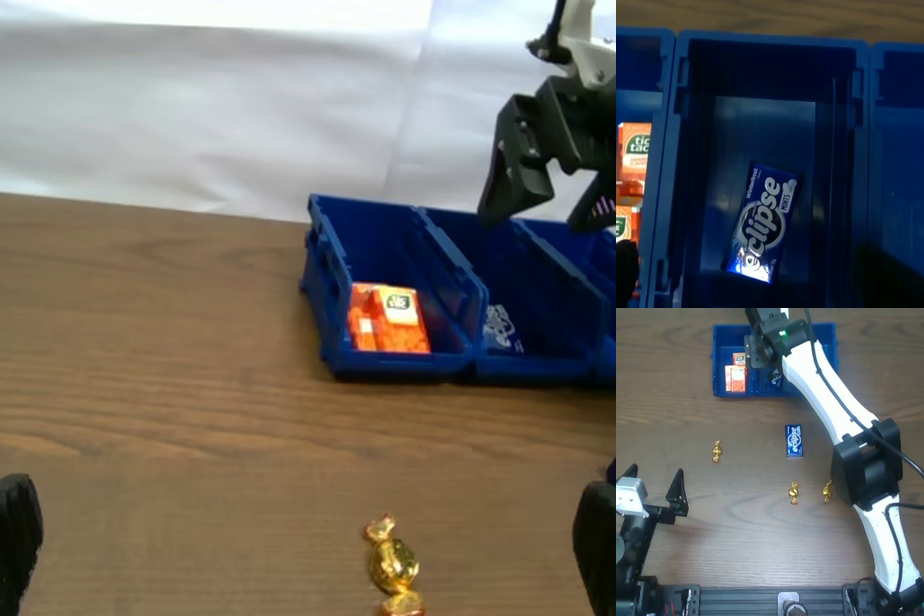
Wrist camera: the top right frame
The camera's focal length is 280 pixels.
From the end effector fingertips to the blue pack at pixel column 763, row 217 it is 10.0 centimetres.
